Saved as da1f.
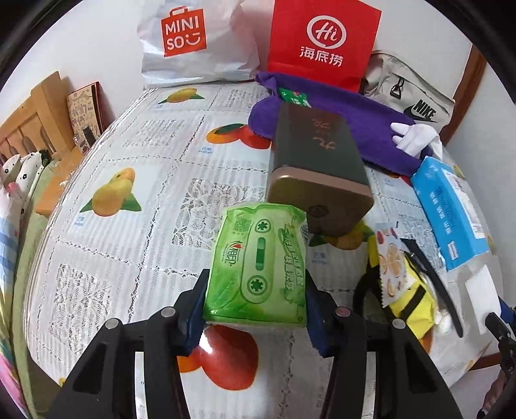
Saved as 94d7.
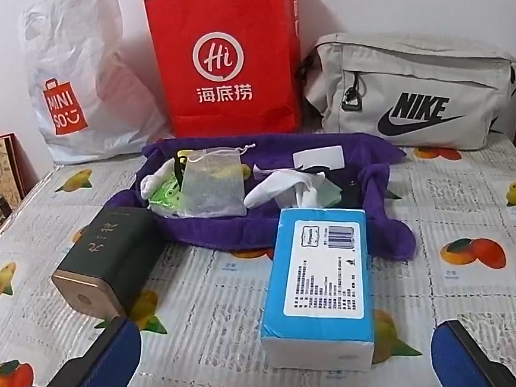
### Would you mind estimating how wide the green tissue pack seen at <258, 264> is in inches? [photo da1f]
2.0

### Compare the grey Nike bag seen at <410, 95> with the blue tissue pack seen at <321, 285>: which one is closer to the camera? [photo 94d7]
blue tissue pack

